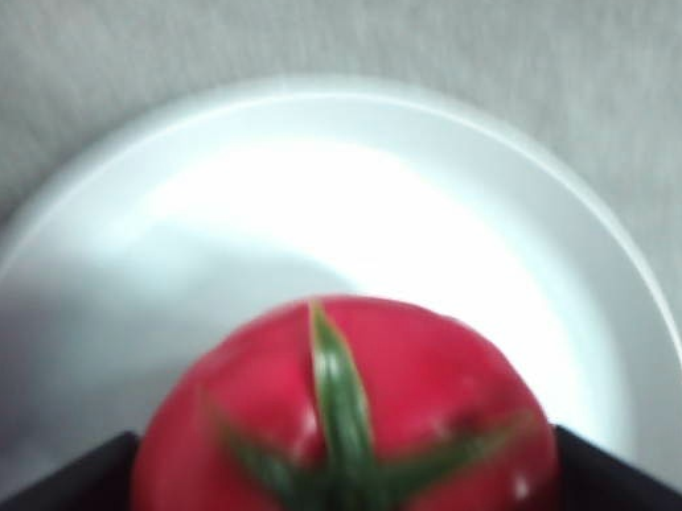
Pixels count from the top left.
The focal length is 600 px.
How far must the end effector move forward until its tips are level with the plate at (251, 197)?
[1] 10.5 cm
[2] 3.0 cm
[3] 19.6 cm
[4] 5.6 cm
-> 4
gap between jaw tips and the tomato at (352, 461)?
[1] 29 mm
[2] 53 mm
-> 1
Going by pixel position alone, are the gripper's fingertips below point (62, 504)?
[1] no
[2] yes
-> 1
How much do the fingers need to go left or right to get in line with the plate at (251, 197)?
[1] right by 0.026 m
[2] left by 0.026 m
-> 2
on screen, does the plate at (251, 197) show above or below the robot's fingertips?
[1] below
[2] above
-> 2
